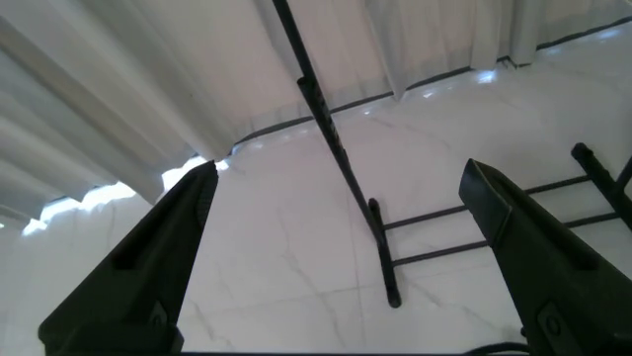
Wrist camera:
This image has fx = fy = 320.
- Please tell me whether the spot at (402,313) or the spot at (551,112) is farther from the camera.
- The spot at (551,112)
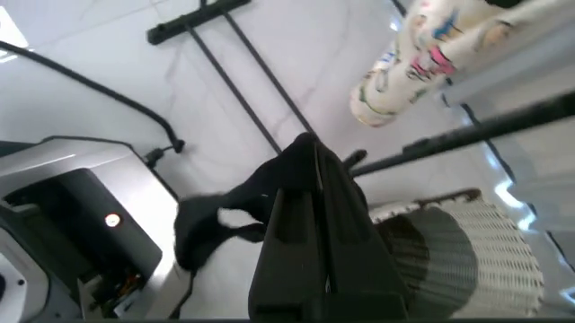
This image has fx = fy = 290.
- Please tell me whether the spot at (191,283) or the spot at (287,78) is farther from the camera.
- The spot at (287,78)
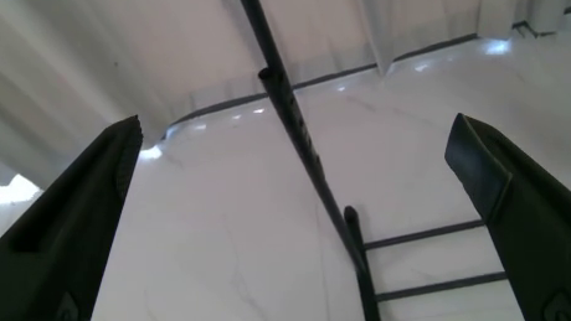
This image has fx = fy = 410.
- Please tell me whether the spot at (391,275) or the spot at (464,86) is farther from the camera.
- The spot at (464,86)
